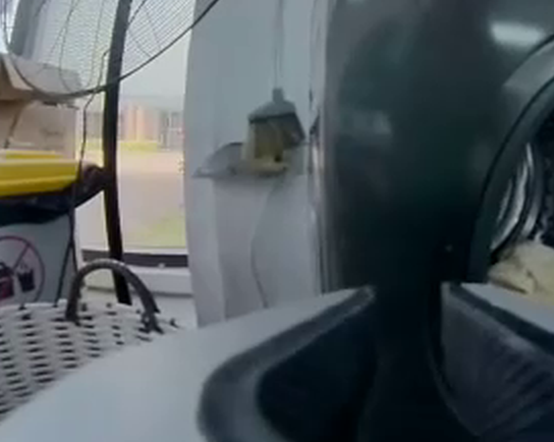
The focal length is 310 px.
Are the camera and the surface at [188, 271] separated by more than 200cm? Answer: No.
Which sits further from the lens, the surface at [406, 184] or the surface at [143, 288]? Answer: The surface at [143, 288].
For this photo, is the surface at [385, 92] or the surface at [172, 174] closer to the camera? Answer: The surface at [385, 92].
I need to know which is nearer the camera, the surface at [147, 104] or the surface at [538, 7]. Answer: The surface at [538, 7].
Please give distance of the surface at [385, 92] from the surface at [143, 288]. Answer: Around 31.7cm.
